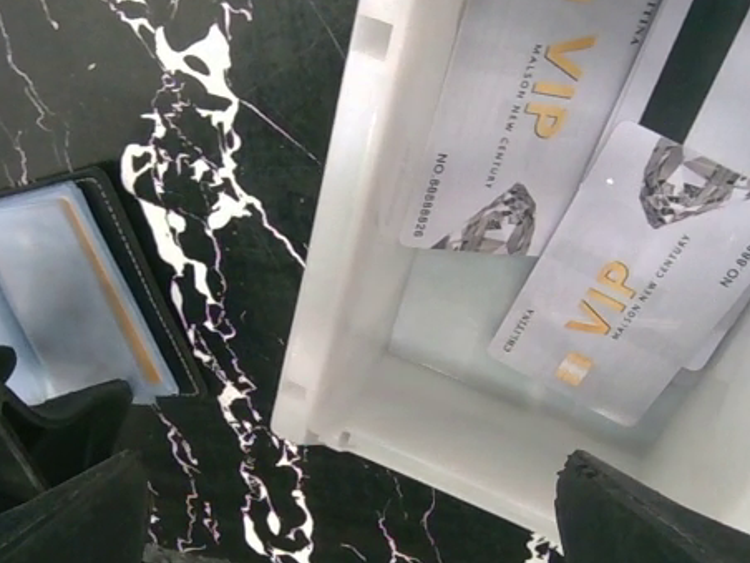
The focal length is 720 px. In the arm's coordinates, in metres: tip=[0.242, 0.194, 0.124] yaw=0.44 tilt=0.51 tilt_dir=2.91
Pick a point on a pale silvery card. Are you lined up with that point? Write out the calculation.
Pale silvery card: pixel (644, 271)
Where the gripper would land: (481, 265)
Gap right in the image ≈ 0.049 m
Gap up in the image ≈ 0.009 m
Image right, in the arm's axes = (cos(yaw), sin(yaw)) = (cos(0.44), sin(0.44)) = (0.905, 0.426)
Image up, in the arm's axes = (-sin(yaw), cos(yaw)) = (-0.426, 0.905)
Move = gap right · image right + gap up · image up = 0.049 · (0.905, 0.426) + 0.009 · (-0.426, 0.905) = (0.041, 0.029) m
New position = tip + move = (0.242, 0.194) + (0.041, 0.029) = (0.283, 0.223) m
Distance to move = √(0.041² + 0.029²) = 0.050 m
Lined up (within 0.02 m)? 0.050 ≥ 0.02, so no
